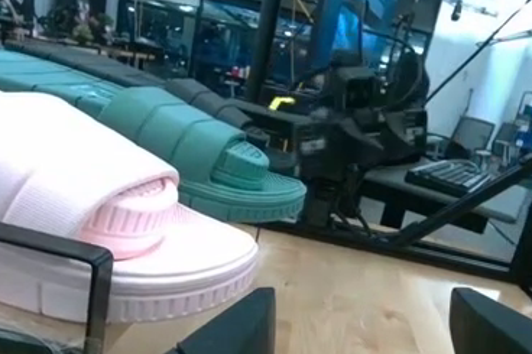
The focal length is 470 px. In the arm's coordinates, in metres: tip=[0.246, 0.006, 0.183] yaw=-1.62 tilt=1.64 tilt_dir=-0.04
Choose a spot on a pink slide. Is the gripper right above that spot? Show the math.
Pink slide: pixel (20, 200)
Where the gripper would land: below the picture
Gap right in the picture ≈ -0.112 m
Gap up in the picture ≈ 0.050 m
Picture right, in the arm's axes = (cos(yaw), sin(yaw)) = (cos(-1.62), sin(-1.62)) = (-0.049, -0.999)
Picture up, in the arm's axes = (-sin(yaw), cos(yaw)) = (0.999, -0.049)
Move = gap right × picture right + gap up × picture up = -0.112 × (-0.049, -0.999) + 0.050 × (0.999, -0.049) = (0.055, 0.109) m
Goal = tip + move = (0.246, 0.006) + (0.055, 0.109) = (0.301, 0.115) m
Distance to move = √(0.055² + 0.109²) = 0.122 m
Lined up (within 0.02 m)? 0.122 ≥ 0.02, so no
